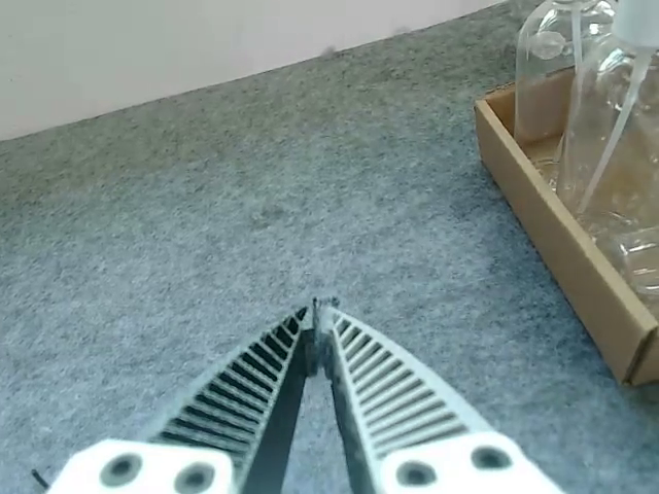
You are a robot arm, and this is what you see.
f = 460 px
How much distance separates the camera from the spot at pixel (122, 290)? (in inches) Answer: 11.4
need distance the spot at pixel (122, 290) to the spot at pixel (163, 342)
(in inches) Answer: 2.3
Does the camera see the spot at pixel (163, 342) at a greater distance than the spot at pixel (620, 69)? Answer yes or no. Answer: yes
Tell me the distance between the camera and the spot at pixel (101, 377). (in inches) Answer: 9.8
